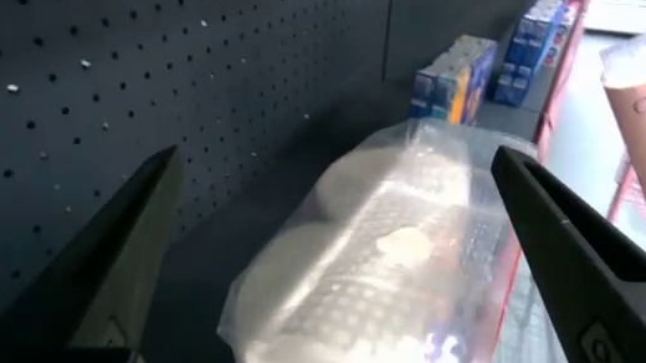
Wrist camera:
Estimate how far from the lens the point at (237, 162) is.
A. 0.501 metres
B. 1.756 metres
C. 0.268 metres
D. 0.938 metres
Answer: A.
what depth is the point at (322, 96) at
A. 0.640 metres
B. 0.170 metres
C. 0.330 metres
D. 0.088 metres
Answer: A.
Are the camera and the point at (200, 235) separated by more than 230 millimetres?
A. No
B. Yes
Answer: B.
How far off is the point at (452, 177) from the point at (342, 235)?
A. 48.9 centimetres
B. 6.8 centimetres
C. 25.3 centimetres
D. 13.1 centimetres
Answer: B.
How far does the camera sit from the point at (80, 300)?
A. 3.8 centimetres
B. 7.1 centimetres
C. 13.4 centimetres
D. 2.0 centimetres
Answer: B.
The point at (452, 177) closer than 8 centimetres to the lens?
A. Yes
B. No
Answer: B.
